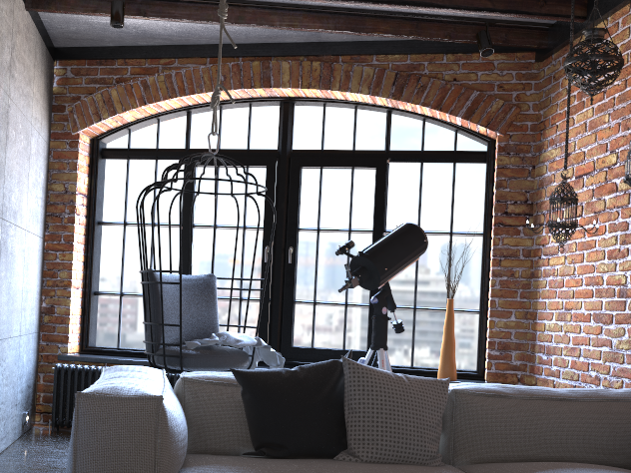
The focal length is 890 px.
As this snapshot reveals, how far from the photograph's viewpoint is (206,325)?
4.81 metres

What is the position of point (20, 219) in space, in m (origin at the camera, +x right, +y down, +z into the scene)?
(-1.79, -0.11, 5.28)

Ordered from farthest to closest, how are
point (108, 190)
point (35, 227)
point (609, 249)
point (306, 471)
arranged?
point (108, 190) → point (35, 227) → point (609, 249) → point (306, 471)

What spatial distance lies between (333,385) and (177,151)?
3623 mm

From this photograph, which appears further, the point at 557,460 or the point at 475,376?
the point at 475,376

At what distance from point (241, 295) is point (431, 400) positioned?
10.4 feet

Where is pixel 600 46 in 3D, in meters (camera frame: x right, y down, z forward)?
(1.34, -0.89, 4.39)

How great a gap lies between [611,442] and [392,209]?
40690mm

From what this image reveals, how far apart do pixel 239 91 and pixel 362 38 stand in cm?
91

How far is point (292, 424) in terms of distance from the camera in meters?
3.11

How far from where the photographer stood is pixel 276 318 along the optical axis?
245 inches

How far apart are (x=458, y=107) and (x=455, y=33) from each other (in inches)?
20.4

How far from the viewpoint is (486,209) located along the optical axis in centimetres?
604

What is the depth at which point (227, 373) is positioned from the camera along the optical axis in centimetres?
344

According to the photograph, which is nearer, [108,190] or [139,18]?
[139,18]

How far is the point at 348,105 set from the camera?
6285 mm

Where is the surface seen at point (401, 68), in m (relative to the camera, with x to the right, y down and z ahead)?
(0.56, -1.10, 5.99)

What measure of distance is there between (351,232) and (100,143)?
6.52ft

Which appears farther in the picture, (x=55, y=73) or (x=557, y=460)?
(x=55, y=73)

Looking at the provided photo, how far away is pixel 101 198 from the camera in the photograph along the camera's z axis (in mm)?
6567

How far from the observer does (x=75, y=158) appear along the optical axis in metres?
6.29

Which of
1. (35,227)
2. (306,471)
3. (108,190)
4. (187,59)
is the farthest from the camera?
(108,190)

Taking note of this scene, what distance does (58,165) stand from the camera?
631 centimetres
